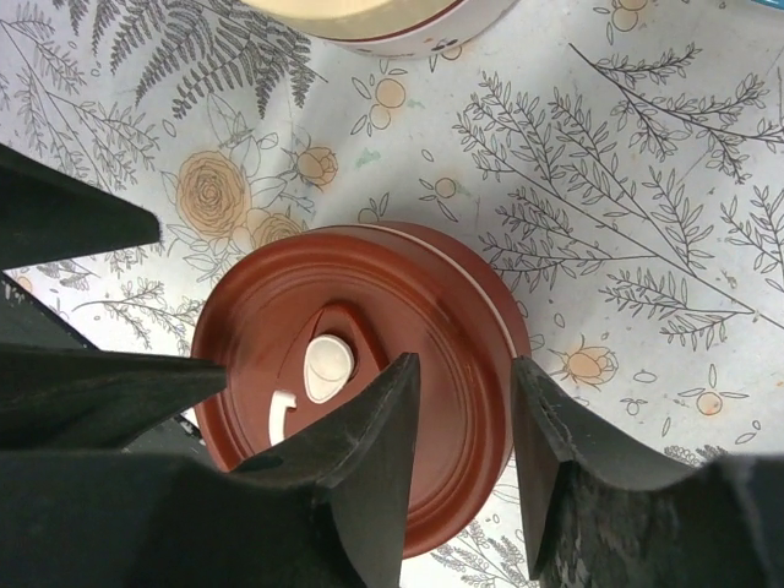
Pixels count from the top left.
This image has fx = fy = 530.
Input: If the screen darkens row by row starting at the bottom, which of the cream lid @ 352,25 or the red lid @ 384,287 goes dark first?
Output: The red lid
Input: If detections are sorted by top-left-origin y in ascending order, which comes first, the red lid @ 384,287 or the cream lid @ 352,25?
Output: The cream lid
